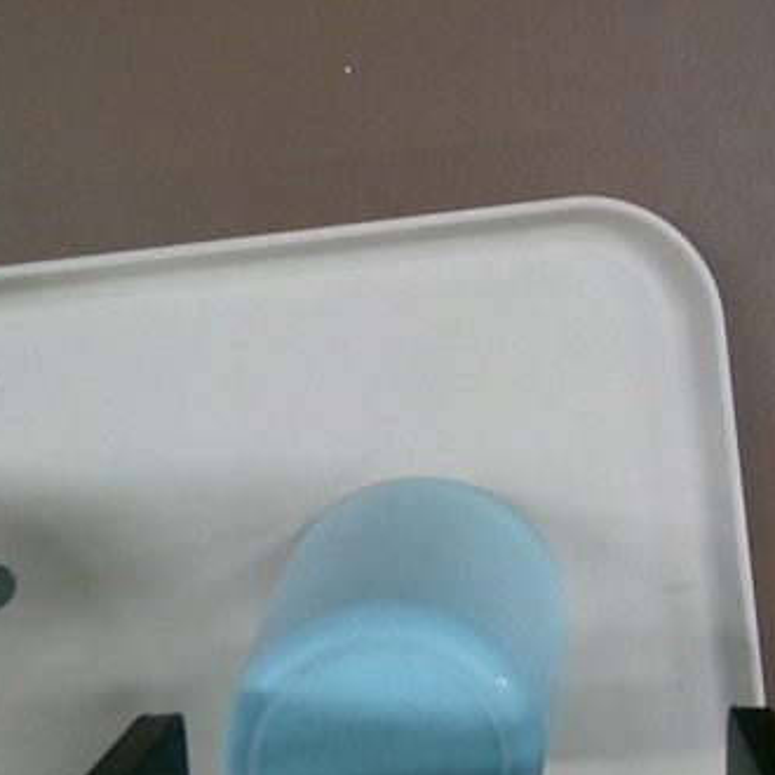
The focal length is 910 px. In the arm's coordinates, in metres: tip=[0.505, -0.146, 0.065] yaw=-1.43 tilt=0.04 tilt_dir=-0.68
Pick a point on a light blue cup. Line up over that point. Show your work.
Light blue cup: pixel (395, 696)
Going straight down, the gripper lands at: (462, 727)
Offset right in the picture ≈ -0.009 m
Offset up in the picture ≈ 0.011 m
Picture right, in the arm's axes = (cos(yaw), sin(yaw)) = (cos(-1.43), sin(-1.43)) = (0.140, -0.990)
Picture up, in the arm's axes = (-sin(yaw), cos(yaw)) = (0.990, 0.140)
Move = offset right × picture right + offset up × picture up = -0.009 × (0.140, -0.990) + 0.011 × (0.990, 0.140) = (0.010, 0.010) m
Goal = tip + move = (0.505, -0.146) + (0.010, 0.010) = (0.515, -0.136) m
Length of the move = √(0.010² + 0.010²) = 0.014 m
Already lined up (within 0.02 m)? 0.014 < 0.02, so yes
